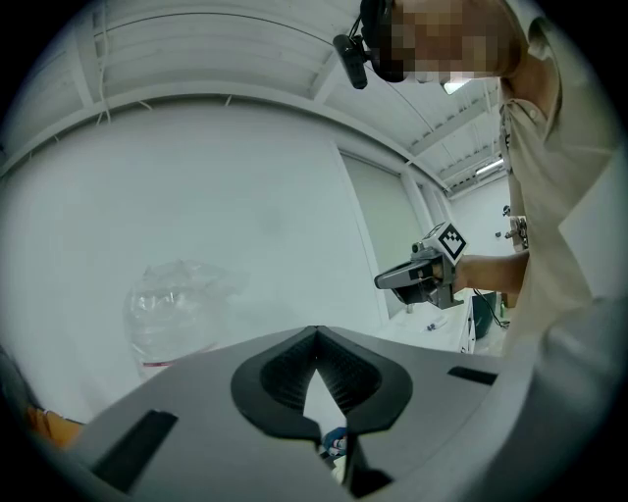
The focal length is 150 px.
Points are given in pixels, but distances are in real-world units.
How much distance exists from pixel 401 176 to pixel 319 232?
1753mm

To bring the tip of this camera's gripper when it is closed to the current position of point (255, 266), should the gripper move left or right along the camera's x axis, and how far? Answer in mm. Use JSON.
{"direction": "left", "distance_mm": 270}

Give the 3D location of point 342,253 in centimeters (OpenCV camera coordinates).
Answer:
(17.7, 1.3, 86.9)

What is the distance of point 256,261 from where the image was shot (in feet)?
2.135

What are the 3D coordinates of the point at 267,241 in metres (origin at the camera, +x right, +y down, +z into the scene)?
(-0.220, -0.046, 0.691)

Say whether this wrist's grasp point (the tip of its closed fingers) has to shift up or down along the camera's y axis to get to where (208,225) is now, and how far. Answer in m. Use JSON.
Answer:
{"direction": "up", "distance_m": 0.172}

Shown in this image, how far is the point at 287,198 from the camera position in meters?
0.779

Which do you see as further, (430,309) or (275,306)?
(430,309)

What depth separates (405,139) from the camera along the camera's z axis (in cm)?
145.3

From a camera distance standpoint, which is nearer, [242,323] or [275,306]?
[242,323]

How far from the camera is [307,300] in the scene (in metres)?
0.719

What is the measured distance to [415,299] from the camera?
0.264 m

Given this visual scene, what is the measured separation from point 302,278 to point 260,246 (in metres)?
0.260

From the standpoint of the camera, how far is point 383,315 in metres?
0.920

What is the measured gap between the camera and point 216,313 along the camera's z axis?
0.528 m

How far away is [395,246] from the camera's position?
4.325ft

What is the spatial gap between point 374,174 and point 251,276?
1541 millimetres

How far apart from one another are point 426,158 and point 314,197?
207.8 centimetres

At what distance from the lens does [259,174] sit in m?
0.735

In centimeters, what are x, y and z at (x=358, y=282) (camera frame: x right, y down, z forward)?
(27.9, 19.5, 87.8)

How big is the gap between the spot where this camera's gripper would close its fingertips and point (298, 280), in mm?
622

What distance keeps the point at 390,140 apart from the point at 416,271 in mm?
1863

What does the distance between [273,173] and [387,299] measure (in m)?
1.243

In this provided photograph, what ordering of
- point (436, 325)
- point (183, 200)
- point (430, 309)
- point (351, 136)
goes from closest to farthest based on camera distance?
point (183, 200)
point (436, 325)
point (430, 309)
point (351, 136)

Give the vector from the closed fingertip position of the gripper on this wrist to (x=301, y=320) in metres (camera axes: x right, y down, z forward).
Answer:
(-0.064, 0.285, 0.574)

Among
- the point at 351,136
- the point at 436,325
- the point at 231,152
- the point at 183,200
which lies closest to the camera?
the point at 183,200

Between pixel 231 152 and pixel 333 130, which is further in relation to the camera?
pixel 333 130
